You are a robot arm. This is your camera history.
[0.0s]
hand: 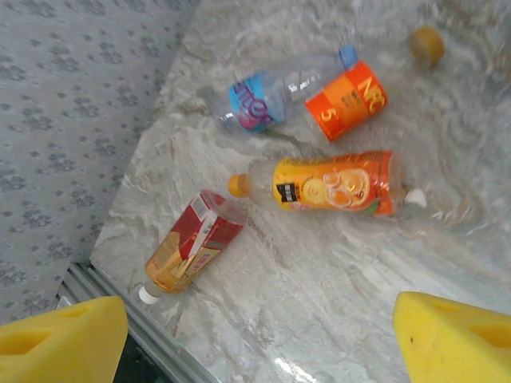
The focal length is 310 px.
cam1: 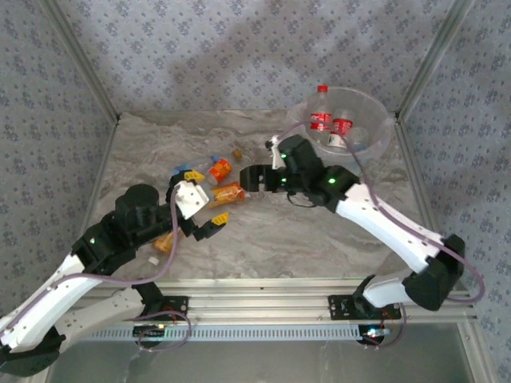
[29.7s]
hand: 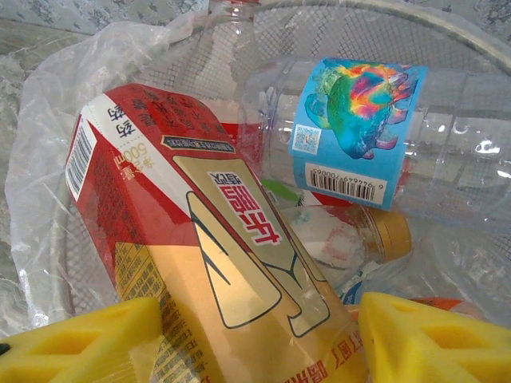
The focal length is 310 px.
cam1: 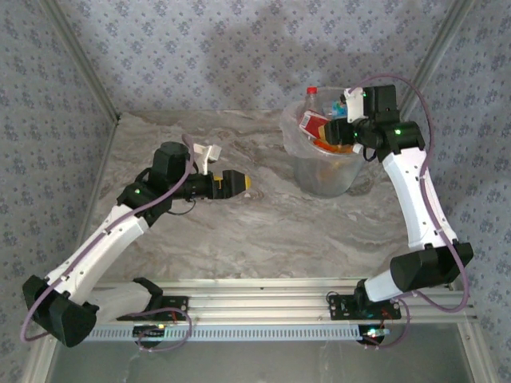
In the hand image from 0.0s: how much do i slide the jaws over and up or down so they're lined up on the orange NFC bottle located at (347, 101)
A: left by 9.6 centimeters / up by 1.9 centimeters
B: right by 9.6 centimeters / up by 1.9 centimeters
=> B: right by 9.6 centimeters / up by 1.9 centimeters
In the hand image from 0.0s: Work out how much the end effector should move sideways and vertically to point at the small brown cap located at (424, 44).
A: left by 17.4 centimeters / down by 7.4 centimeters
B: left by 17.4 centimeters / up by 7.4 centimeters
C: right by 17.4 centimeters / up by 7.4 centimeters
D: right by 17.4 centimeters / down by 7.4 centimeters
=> C: right by 17.4 centimeters / up by 7.4 centimeters
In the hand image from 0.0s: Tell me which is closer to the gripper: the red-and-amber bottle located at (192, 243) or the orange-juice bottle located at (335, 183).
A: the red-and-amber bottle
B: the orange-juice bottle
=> B: the orange-juice bottle
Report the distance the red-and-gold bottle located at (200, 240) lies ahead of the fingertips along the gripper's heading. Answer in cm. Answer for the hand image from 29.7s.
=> 0.9 centimeters.
